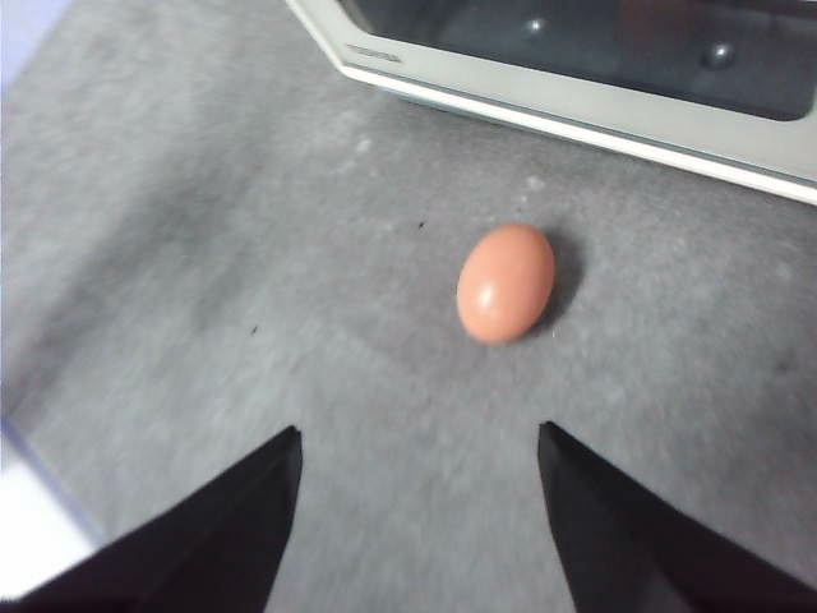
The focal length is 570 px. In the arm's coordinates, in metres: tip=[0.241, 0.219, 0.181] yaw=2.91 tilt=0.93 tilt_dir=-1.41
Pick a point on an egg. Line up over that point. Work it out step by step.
Egg: at (508, 271)
Spot straight below the gripper: (582, 518)
Offset right in the image ≈ -0.012 m
Offset up in the image ≈ 0.103 m
Image right, in the arm's axes = (cos(yaw), sin(yaw)) = (cos(2.91), sin(2.91)) = (-0.973, 0.230)
Image up, in the arm's axes = (-sin(yaw), cos(yaw)) = (-0.230, -0.973)
Move = offset right · image right + offset up · image up = -0.012 · (-0.973, 0.230) + 0.103 · (-0.230, -0.973) = (-0.012, -0.103) m
Goal = tip + move = (0.241, 0.219) + (-0.012, -0.103) = (0.229, 0.116) m
Length of the move = √((-0.012)² + (-0.103)²) = 0.104 m
Lined up before moving (within 0.02 m)? 0.104 ≥ 0.02, so no
